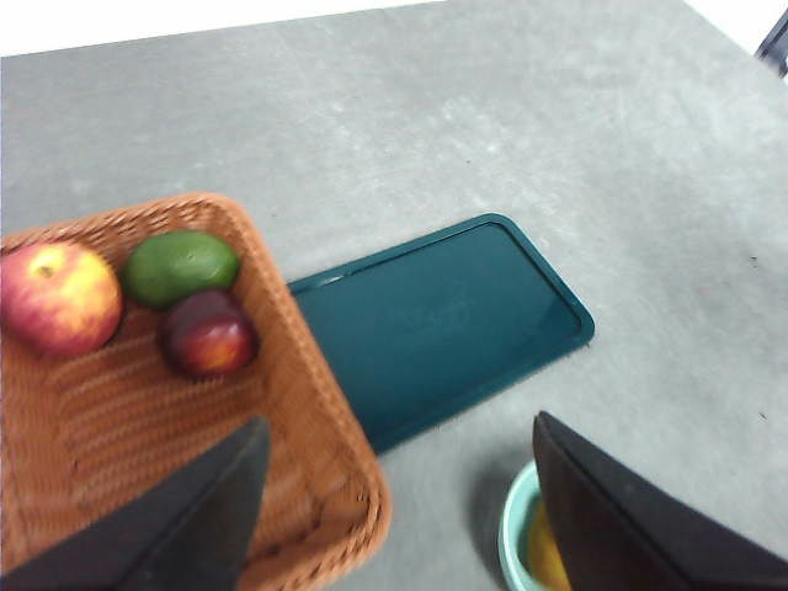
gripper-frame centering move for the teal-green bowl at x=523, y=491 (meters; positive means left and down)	-0.08, 0.20
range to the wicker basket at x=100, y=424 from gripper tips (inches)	13
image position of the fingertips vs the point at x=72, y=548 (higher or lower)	higher
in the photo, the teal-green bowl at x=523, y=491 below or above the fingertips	below
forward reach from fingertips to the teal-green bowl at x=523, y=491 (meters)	0.22
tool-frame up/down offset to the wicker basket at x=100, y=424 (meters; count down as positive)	0.14
